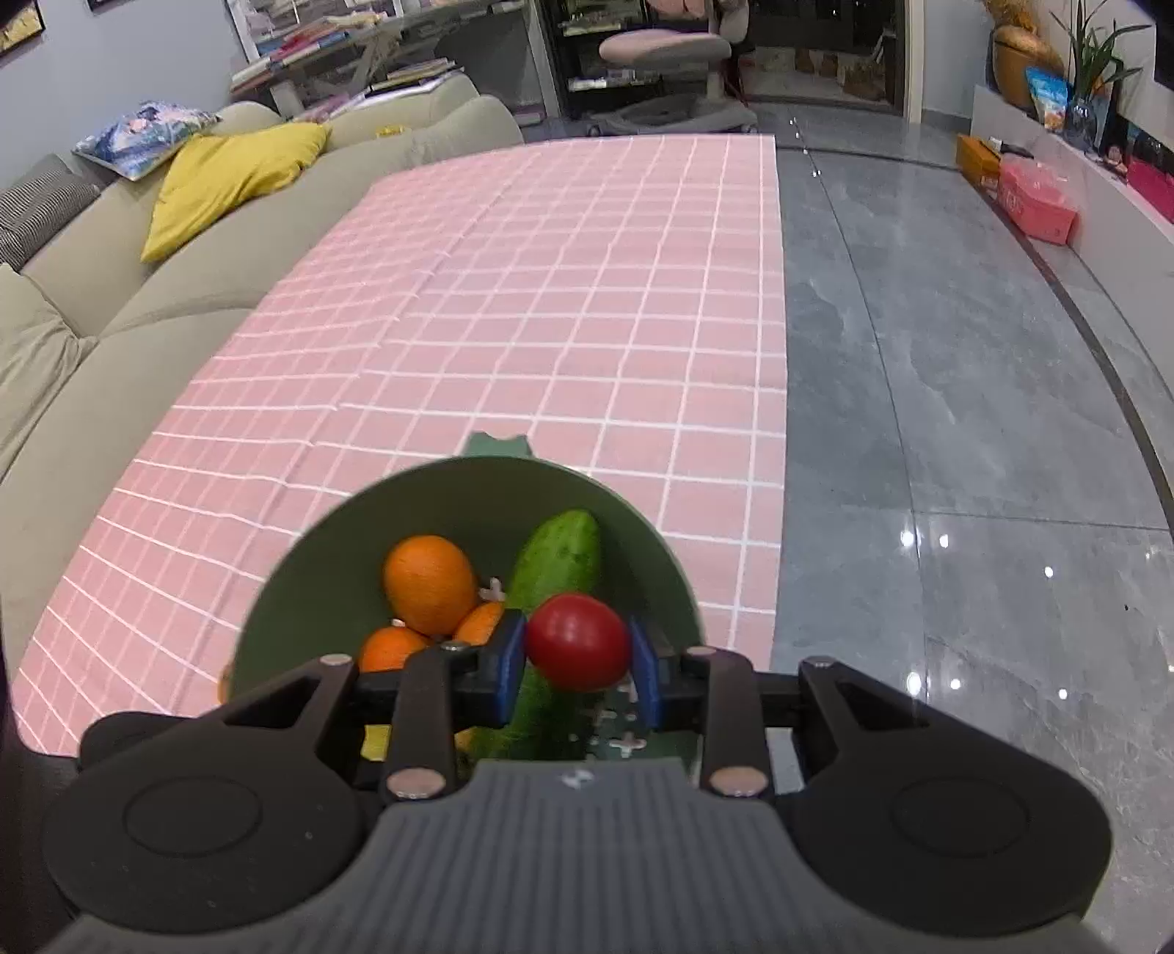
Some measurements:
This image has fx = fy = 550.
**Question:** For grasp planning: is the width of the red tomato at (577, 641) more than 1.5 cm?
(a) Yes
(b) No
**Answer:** (a) Yes

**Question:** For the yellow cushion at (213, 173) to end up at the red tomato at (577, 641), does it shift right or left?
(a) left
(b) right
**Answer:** (b) right

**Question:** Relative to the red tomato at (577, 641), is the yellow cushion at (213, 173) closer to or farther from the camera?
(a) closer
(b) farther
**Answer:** (b) farther

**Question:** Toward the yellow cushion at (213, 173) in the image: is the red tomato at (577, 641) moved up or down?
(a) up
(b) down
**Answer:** (a) up

